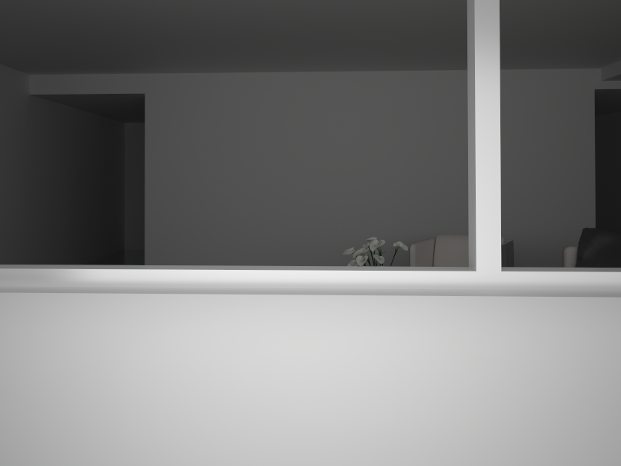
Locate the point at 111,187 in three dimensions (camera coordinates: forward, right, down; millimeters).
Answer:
(11171, -3324, -760)

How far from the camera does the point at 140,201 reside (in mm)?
11944

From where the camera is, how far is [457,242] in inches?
257

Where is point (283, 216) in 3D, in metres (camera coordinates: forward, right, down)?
(7.93, -0.32, -0.20)

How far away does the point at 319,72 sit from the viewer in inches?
307

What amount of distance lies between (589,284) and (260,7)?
3.41 m

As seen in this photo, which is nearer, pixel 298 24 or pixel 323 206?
pixel 298 24

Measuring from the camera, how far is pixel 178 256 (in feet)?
26.2

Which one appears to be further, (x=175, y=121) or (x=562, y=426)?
(x=175, y=121)

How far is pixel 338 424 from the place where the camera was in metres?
2.61

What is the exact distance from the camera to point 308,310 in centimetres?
258

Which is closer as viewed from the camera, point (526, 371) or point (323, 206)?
point (526, 371)

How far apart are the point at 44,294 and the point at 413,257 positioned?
13.0 feet

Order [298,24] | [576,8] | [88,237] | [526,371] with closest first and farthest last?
[526,371] → [576,8] → [298,24] → [88,237]

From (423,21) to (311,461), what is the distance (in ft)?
12.6

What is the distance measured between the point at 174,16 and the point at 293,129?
116 inches

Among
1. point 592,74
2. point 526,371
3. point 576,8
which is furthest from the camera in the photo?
point 592,74

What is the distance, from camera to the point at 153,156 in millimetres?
7890

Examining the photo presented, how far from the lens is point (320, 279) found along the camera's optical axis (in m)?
2.25

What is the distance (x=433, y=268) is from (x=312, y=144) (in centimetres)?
569

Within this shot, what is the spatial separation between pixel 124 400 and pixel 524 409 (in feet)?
4.90

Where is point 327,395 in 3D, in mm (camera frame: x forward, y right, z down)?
(2602, 60, 604)

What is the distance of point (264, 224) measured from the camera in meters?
7.94
